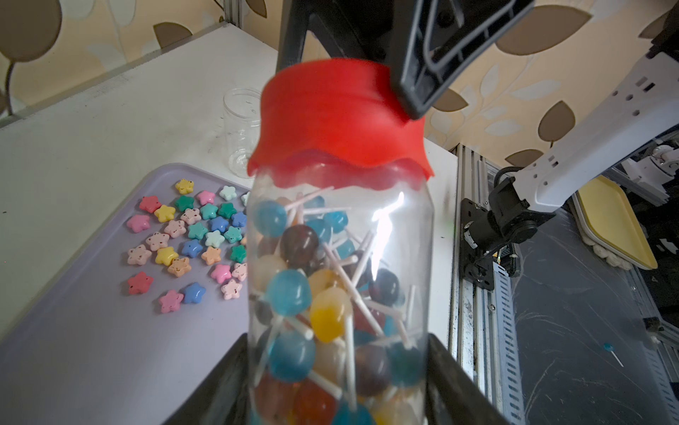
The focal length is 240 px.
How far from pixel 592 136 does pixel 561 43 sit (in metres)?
0.335

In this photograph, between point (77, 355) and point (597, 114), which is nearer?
point (77, 355)

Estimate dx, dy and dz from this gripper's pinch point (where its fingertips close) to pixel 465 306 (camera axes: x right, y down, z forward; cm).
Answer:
(22.0, 10.5, 32.0)

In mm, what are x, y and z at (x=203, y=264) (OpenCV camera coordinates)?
(-178, 65, 312)

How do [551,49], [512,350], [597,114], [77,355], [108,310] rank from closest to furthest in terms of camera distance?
[77,355] < [108,310] < [597,114] < [512,350] < [551,49]

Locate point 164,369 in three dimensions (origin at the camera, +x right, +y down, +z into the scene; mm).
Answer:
(-185, 156, 250)

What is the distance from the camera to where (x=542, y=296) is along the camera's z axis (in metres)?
0.485

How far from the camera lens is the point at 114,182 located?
332 millimetres

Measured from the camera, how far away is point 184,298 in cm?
28.2

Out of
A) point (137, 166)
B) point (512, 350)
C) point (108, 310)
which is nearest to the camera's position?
point (108, 310)

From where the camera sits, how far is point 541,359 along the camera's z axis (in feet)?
1.337

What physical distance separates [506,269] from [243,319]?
50.4cm

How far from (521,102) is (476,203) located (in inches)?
10.30

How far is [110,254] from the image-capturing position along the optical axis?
28.5 centimetres

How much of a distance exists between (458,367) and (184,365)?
0.295 meters

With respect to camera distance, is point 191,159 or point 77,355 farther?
point 191,159

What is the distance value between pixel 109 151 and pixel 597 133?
2.157 feet

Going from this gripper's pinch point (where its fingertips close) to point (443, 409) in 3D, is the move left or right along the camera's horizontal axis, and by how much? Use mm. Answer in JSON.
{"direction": "right", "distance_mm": 33}

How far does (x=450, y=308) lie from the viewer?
0.410 metres

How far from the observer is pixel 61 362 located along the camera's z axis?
23.0 centimetres

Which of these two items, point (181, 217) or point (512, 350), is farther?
point (512, 350)

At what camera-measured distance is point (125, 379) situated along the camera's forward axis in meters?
0.238

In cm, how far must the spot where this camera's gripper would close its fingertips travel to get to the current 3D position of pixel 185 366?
25.5

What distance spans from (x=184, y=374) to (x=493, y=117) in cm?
78.1

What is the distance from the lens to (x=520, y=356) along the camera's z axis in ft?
1.306

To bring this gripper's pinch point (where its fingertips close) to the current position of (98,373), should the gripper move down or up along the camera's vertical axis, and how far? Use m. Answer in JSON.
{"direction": "down", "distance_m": 0.099}

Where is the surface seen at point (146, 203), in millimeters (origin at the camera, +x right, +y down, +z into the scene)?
(-259, -10, 319)
